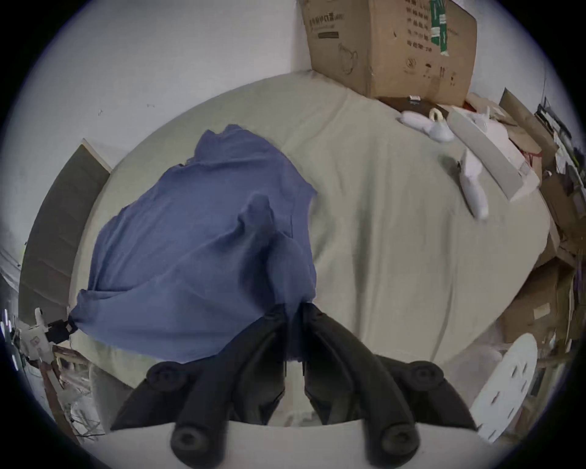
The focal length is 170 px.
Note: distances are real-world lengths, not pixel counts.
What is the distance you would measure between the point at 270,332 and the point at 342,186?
0.213 m

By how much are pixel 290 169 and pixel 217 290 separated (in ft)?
0.659

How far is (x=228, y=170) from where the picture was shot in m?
0.281

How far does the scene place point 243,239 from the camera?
0.206 m

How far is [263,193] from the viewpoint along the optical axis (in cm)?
24.0

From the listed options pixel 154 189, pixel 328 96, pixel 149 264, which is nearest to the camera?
pixel 149 264

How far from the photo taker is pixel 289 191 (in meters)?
0.235

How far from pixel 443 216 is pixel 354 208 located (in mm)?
136

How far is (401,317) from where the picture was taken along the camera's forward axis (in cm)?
14.4

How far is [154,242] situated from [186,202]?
0.301 feet

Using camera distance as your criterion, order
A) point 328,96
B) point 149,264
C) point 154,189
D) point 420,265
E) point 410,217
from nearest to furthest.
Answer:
point 420,265, point 410,217, point 149,264, point 154,189, point 328,96

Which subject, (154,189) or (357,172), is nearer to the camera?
(357,172)

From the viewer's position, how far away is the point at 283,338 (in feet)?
0.264

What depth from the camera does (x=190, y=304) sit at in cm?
17.7

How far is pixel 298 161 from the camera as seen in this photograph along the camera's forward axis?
0.273 meters

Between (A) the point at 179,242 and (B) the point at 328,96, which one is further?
(B) the point at 328,96

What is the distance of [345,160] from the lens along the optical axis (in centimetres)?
25.7

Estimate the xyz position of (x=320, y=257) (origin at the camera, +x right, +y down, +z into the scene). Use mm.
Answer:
(31, 26, 193)

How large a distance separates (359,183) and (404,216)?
0.078 metres

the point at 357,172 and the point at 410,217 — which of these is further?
the point at 357,172

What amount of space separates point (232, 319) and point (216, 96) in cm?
101.4

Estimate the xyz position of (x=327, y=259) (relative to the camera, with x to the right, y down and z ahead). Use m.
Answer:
(0.039, 0.027, 0.191)

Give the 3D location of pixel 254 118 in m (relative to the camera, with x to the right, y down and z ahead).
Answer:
(-0.102, -0.310, 0.391)
